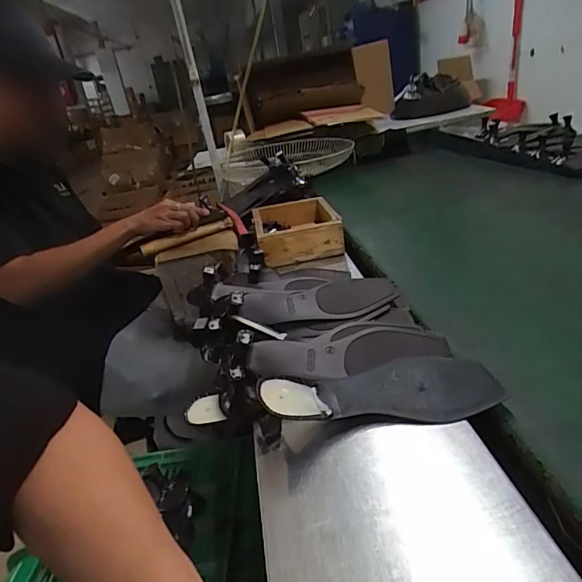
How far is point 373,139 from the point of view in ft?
5.64

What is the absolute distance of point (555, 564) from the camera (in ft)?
0.96

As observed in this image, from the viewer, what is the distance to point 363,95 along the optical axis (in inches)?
70.71

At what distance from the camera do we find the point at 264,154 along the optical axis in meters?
1.71

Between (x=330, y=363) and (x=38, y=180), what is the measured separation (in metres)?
0.93

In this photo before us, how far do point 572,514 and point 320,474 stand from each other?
0.19 meters

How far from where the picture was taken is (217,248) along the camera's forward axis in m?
0.85

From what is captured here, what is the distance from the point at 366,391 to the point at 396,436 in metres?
0.05

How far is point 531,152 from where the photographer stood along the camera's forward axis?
119.4 cm

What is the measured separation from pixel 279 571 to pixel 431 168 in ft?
4.22

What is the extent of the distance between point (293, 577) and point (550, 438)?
0.26 metres

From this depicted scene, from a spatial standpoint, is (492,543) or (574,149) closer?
(492,543)

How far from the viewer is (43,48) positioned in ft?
3.70

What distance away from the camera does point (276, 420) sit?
0.42 m

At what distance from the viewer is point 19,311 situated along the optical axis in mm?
798

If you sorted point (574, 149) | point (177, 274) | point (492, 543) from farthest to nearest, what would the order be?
point (574, 149) > point (177, 274) > point (492, 543)

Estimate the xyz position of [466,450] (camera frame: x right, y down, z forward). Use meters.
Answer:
(0.149, 0.136, 0.381)

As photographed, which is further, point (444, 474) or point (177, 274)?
point (177, 274)

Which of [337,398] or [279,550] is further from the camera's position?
[337,398]

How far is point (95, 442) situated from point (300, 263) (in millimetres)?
536

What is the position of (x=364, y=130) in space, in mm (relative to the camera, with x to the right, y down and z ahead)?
(277, -606, 1689)

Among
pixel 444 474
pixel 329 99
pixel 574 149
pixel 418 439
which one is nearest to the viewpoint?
pixel 444 474

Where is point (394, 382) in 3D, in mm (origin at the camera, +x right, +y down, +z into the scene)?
(104, 92, 449)
